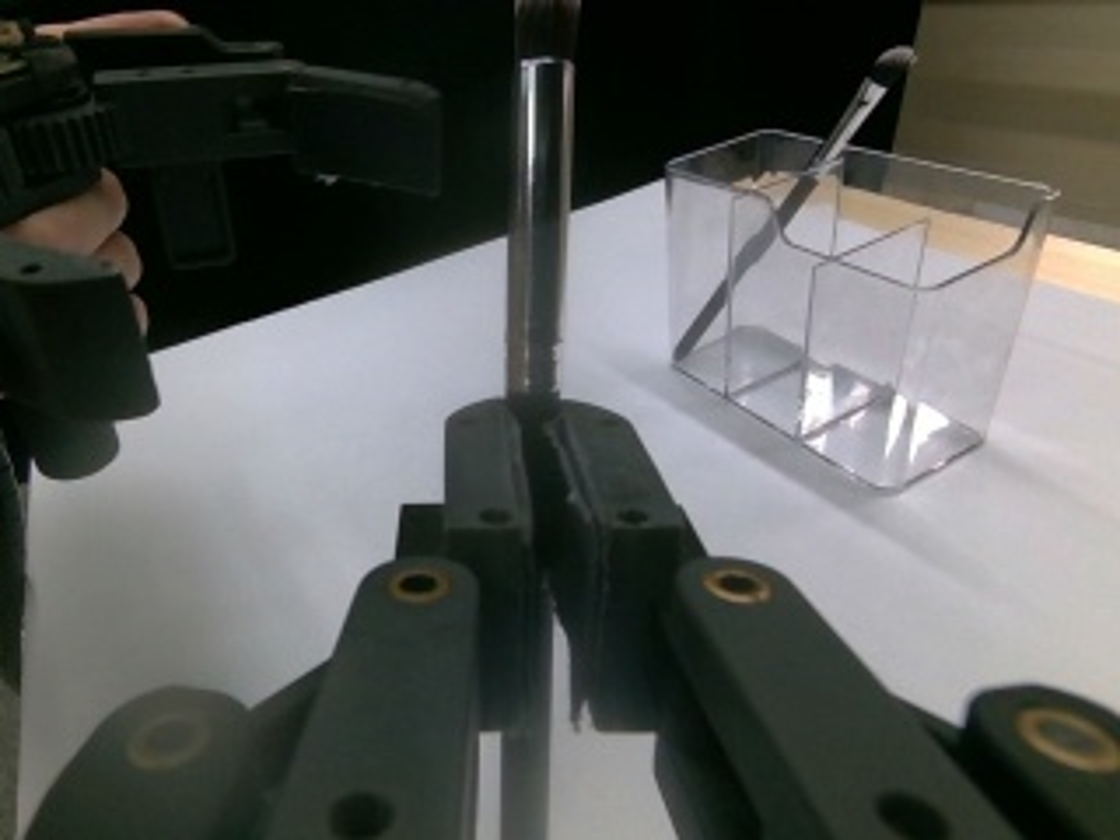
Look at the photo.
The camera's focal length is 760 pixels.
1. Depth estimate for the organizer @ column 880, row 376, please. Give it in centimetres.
Around 25.8 cm
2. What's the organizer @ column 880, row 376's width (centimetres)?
Around 13.0 cm
